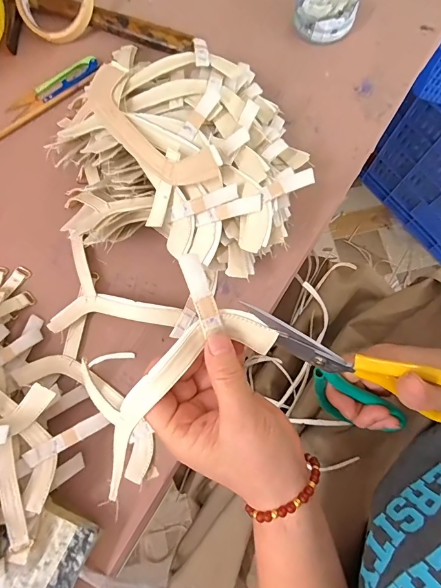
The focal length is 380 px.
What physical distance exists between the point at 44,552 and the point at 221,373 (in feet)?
0.76

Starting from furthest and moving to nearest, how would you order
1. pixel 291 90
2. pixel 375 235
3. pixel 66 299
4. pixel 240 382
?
pixel 375 235, pixel 291 90, pixel 66 299, pixel 240 382

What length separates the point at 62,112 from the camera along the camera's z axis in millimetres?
431

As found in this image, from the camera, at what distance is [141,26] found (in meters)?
0.44

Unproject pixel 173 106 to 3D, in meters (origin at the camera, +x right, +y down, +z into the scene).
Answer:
(-0.044, -0.176, 0.355)

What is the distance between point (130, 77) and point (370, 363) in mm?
334

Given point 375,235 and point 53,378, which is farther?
point 375,235

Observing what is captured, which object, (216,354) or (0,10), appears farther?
(0,10)

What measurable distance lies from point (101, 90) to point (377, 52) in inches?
12.90

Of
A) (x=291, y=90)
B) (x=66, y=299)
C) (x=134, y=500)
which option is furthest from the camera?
(x=291, y=90)

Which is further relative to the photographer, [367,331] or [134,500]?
[367,331]

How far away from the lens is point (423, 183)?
99.1cm

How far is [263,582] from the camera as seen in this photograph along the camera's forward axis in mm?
257

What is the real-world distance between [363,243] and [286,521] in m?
1.01

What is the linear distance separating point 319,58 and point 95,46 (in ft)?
0.88

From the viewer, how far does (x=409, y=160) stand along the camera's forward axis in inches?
38.76

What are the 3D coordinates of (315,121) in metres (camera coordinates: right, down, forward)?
(0.107, -0.194, 0.430)

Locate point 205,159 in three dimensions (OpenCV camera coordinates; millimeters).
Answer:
(-13, -115, 325)

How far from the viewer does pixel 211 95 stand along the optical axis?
0.35 metres

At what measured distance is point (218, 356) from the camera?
24.1 centimetres

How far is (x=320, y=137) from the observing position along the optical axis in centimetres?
42.7

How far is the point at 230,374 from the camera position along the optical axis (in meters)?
0.24

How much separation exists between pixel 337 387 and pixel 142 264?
0.22 m
